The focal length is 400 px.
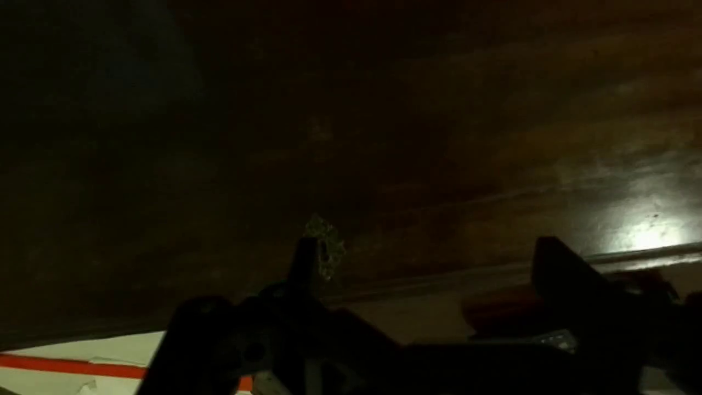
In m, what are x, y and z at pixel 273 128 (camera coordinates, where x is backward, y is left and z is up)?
(-0.335, 0.066, 0.059)

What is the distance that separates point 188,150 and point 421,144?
19.9 cm

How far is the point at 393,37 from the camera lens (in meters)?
0.314

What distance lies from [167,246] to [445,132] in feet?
0.844

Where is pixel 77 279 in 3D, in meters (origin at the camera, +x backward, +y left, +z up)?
(-0.373, 0.256, -0.074)

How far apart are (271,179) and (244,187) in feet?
0.083

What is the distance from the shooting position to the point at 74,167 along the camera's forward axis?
0.367m

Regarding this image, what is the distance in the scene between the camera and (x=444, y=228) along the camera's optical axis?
12.49 inches

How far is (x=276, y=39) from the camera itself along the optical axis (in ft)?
1.084

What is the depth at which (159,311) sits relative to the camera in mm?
363

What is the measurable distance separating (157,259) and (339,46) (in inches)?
9.53

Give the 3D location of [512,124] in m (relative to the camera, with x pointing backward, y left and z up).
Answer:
(-0.303, -0.120, 0.057)

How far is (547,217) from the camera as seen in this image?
0.306 meters

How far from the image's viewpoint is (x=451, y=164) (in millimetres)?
313

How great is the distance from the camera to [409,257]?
1.060 feet

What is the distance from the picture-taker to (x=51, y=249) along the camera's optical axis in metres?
0.375

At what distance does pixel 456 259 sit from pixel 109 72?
1.118 feet

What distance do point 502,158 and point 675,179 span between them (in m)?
0.122
